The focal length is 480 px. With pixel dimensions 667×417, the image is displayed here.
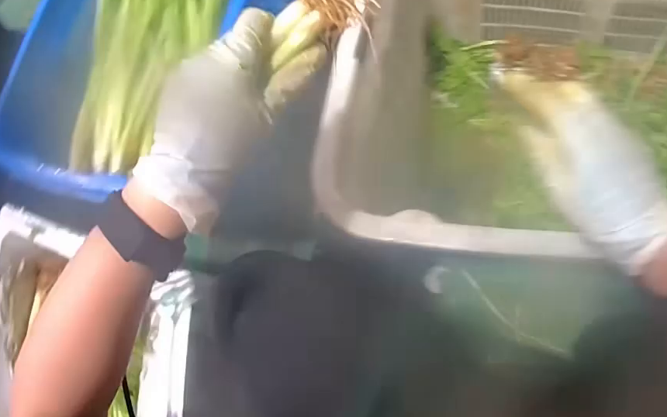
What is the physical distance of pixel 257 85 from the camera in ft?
0.91

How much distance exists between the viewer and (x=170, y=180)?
0.26m

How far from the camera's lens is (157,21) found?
2.082 ft

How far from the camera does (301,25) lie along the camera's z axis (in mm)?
273

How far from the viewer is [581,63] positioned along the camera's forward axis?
77.4 cm

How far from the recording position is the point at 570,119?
10.58 inches

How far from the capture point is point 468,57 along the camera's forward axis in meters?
0.81

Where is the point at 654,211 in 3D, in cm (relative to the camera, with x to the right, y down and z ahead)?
(19.4, 0.9, 24.7)

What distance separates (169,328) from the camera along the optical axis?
485mm

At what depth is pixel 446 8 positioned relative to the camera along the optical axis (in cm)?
72.5
